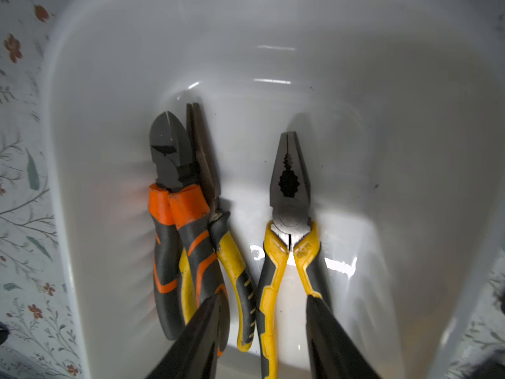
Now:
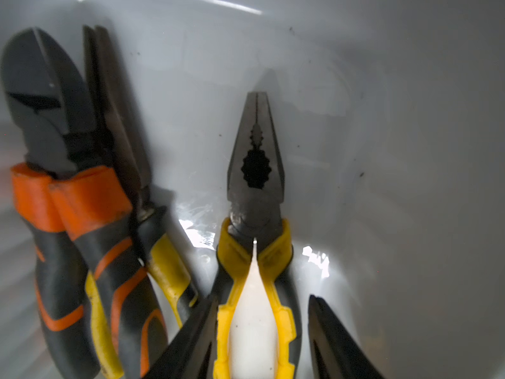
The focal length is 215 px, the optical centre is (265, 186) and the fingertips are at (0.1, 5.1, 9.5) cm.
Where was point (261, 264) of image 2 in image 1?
[295, 255]
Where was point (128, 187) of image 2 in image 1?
[207, 198]
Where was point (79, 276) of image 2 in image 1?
[176, 257]
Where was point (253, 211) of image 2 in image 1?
[288, 214]
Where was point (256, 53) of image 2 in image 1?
[288, 107]
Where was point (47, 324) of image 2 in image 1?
[158, 287]
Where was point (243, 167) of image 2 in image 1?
[280, 183]
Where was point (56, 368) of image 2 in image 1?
[159, 322]
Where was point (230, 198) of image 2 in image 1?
[272, 205]
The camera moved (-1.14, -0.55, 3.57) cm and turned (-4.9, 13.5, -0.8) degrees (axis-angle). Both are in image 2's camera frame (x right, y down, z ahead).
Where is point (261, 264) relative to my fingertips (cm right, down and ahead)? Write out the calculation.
Same point in image 1: (295, 255)
Lens distortion: small
Without the rotation = (295, 255) rotated by (4.9, -13.5, 0.8) degrees = (243, 235)
Disparity in y = 235 - 264 = -29 px
Pixels from centre = 235 - 186 = 49 px
Depth = (focal length * move down - pixels from centre * move ahead) / disparity = (215 * (-0.55) - 49 * 3.57) / (-29) = (-118.25 - 174.93) / (-29) = -293.18 / (-29) = 10.1 cm
Right of the camera ≈ -0.2 cm
Down from the camera ≈ 3.4 cm
Offset = (right, down, depth) - fingertips = (-0.2, 3.4, 10.1) - (0.1, 5.1, 9.5) = (-0.3, -1.7, 0.6) cm
Between the fingers? maybe
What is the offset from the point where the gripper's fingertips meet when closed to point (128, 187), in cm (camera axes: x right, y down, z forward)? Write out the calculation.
Same point in image 1: (207, 198)
Lens distortion: small
Without the rotation = (207, 198) rotated by (4.9, -13.5, 0.8) degrees = (148, 179)
Disparity in x = 148 - 128 = 20 px
Pixels from centre = 148 - 265 = -117 px
Depth = (focal length * move right - pixels from centre * move ahead) / disparity = (215 * (-1.14) - (-117) * 3.57) / 20 = (-245.1 - (-417.69)) / 20 = 172.59 / 20 = 8.6 cm
Right of the camera = (x - centre x) * depth / focal length = (128 - 265) * 8.6 / 215 = -5.5 cm
Down from the camera = (y - centre y) * depth / focal length = (187 - 186) * 8.6 / 215 = 0.0 cm
Offset = (right, down, depth) - fingertips = (-5.5, 0.0, 8.6) - (0.1, 5.1, 9.5) = (-5.6, -5.1, -0.9) cm
Between the fingers? no
